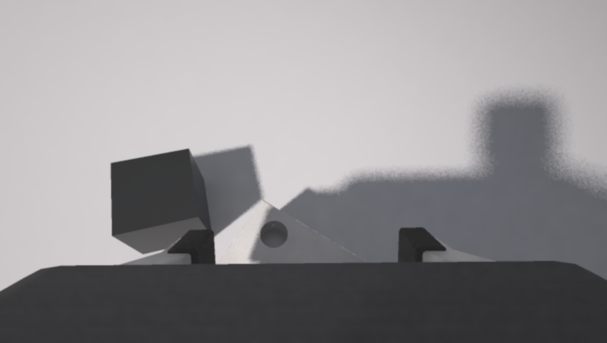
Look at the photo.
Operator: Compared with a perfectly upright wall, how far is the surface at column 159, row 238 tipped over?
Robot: 0°
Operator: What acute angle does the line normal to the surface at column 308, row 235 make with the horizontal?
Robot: 90°
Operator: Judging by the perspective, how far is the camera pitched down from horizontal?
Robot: 64°
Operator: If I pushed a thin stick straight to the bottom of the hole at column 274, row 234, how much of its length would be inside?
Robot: 1.3 cm
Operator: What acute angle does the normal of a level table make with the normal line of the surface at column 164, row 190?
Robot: 0°
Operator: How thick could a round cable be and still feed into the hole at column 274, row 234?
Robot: 1.3 cm
